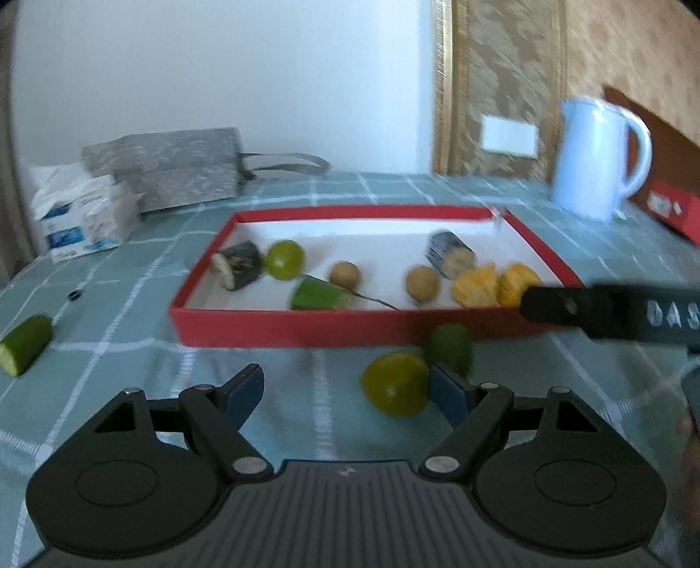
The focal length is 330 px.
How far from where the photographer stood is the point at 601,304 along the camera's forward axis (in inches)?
3.65

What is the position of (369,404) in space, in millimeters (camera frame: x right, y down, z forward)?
(12, 64, 178)

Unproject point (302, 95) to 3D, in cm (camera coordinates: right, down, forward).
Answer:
(-11.0, -46.8, 67.9)

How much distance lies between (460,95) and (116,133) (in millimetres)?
871

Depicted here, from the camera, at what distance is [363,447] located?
0.500 feet

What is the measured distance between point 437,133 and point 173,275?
2.097 feet

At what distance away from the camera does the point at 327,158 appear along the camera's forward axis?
771 mm

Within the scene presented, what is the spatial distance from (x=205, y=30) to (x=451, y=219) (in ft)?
2.416

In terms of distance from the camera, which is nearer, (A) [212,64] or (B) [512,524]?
(B) [512,524]

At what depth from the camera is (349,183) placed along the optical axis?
566 mm

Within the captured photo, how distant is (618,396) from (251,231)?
0.381 metres

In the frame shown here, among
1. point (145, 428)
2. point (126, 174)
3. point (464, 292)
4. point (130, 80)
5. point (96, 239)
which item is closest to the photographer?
point (145, 428)

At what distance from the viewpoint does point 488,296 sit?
0.236 m

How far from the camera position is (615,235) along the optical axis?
16.86 inches

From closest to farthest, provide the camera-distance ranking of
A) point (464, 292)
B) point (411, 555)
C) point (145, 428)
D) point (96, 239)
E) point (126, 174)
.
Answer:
point (411, 555)
point (145, 428)
point (464, 292)
point (96, 239)
point (126, 174)

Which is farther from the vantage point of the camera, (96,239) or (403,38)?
(403,38)

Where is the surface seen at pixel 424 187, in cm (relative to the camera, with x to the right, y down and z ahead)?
(13.8, -18.7, 55.9)

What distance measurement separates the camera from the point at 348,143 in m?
0.756

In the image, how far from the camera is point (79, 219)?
1.049ft

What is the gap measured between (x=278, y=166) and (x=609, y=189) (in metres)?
0.659

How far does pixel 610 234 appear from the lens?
0.429 m

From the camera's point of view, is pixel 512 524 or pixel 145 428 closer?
pixel 512 524

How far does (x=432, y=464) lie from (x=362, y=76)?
0.826 m
